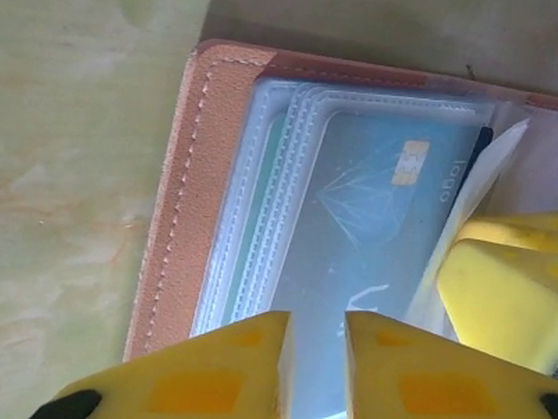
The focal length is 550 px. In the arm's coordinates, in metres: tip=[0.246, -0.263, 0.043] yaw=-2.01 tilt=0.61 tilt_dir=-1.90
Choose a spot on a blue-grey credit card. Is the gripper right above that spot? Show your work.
Blue-grey credit card: at (375, 217)
Spot straight below the gripper: (261, 244)
Gap right in the image ~ 0.028 m
Gap up in the image ~ -0.002 m
Image right, in the arm's axes = (cos(yaw), sin(yaw)) = (cos(-2.01), sin(-2.01)) = (-0.425, -0.905)
Image up, in the arm's axes = (-sin(yaw), cos(yaw)) = (0.905, -0.425)
Move = gap right * image right + gap up * image up = 0.028 * (-0.425, -0.905) + (-0.002) * (0.905, -0.425) = (-0.014, -0.024) m
Goal = tip + move = (0.246, -0.263) + (-0.014, -0.024) = (0.232, -0.287) m
Distance to move = sqrt((-0.014)**2 + (-0.024)**2) = 0.028 m
Lined up (within 0.02 m)? 0.028 >= 0.02, so no
